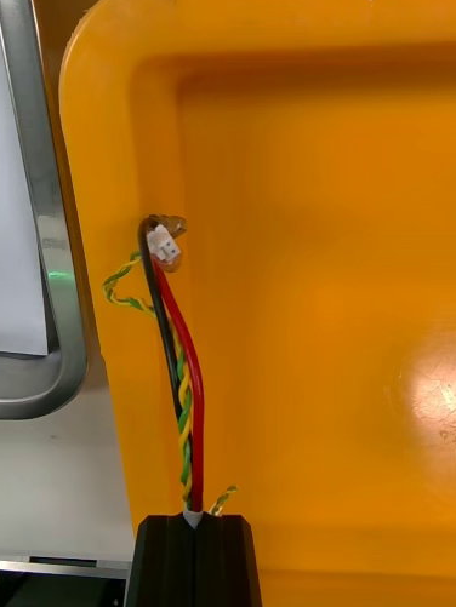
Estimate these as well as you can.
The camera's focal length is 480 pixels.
<question>Please tell me the depth of the point at <172, 0> as seen from the camera. Measure in mm.</question>
<answer>97 millimetres</answer>
<question>I want to know how far the point at <286, 240> is from the camera. Measure in mm.</question>
<answer>190 millimetres</answer>
<question>What's the distance from my viewpoint to the point at <433, 93>? Measure in mm.</question>
<answer>165 millimetres</answer>
<question>Distance of the point at <60, 225> from the lens? Measure in mm.</question>
<answer>161 millimetres</answer>
<question>closer one? the point at <73, 93> / the point at <212, 221></question>
<answer>The point at <73, 93></answer>
<question>Depth of the point at <330, 439> from the viewer? Measure in mm.</question>
<answer>236 millimetres</answer>
